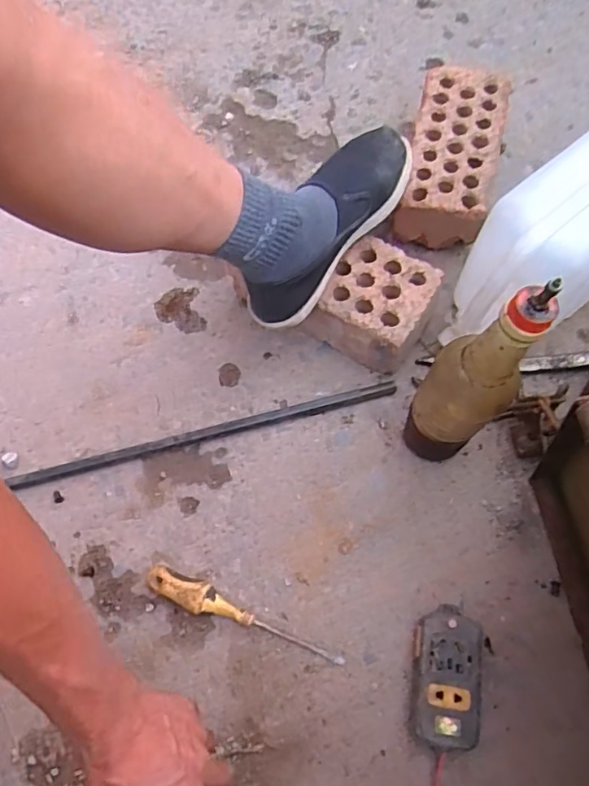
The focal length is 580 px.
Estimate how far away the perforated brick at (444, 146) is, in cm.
76.3
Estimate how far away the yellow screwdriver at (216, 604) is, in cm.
58.5
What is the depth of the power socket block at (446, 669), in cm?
54.8
